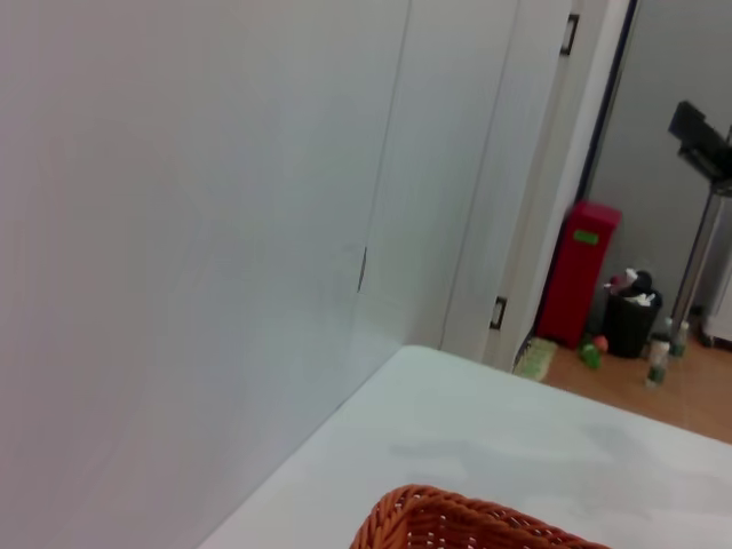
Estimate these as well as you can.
- Camera distance of the spot at pixel column 659, row 453?
- about 667 mm
- For my depth test, please say which of the spot at pixel column 677, row 288 and the spot at pixel column 24, row 392 is the farther object.
- the spot at pixel column 677, row 288
- Depth to the spot at pixel column 700, row 353, please.
- about 2594 mm
